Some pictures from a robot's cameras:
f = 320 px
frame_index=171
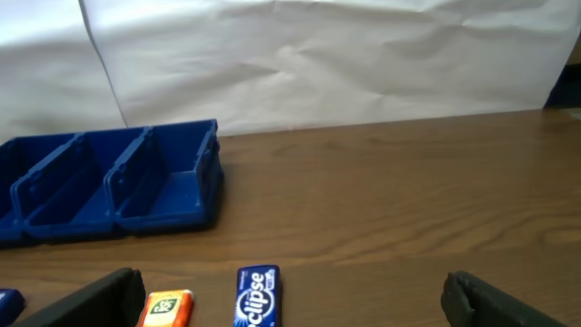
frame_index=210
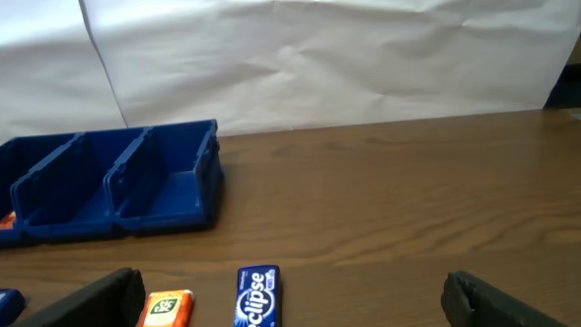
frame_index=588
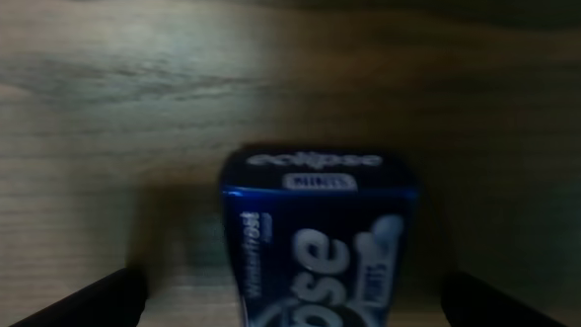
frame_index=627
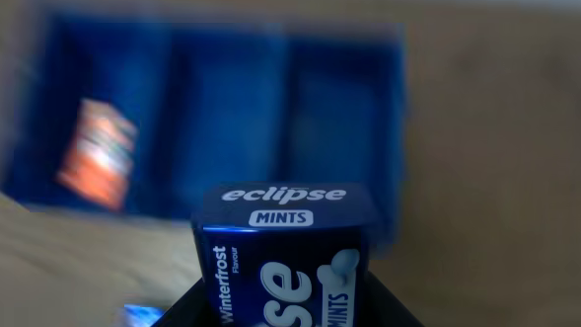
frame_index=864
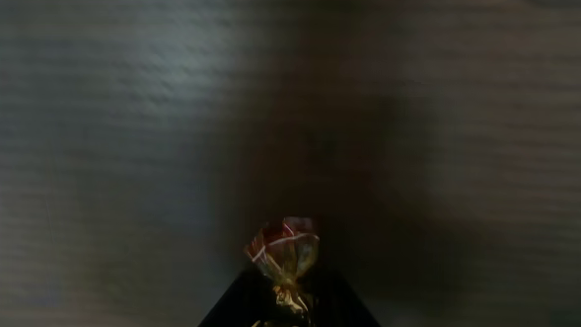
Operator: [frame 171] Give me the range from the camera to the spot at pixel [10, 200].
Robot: 17.2 inches or so.
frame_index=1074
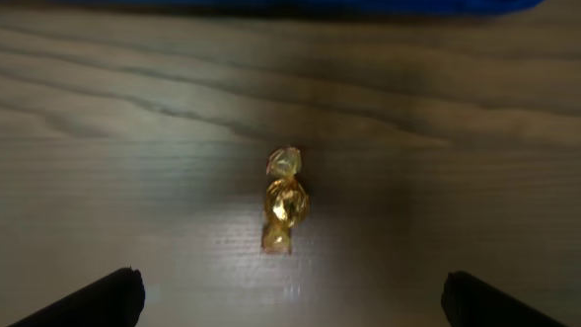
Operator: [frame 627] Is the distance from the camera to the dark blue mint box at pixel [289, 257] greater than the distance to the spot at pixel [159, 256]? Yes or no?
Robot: No
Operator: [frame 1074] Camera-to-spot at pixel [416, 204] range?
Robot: The depth is 6.8 inches.
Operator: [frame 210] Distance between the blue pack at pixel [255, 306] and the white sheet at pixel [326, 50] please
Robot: Estimated: 16.5 inches.
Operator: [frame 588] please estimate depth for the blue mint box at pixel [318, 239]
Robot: About 2.6 inches from the camera.
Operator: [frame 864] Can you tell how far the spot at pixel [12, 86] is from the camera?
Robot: 3.2 inches or so.
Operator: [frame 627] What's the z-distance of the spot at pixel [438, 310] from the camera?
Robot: It's about 11.1 inches away.
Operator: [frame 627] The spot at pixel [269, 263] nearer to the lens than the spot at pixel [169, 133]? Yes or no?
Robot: Yes
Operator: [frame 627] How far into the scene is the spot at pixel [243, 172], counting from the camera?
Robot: The camera is 12.3 inches from the spot at pixel [243, 172].
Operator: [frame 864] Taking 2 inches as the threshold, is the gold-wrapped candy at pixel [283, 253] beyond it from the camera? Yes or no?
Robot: Yes
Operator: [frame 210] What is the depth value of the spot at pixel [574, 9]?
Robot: 21.1 inches from the camera.
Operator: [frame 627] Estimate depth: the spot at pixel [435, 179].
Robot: 12.2 inches from the camera.
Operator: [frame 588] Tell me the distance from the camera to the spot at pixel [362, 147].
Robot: The camera is 3.1 inches from the spot at pixel [362, 147].
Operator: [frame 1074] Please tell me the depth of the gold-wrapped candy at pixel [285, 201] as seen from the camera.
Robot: Roughly 6.2 inches.
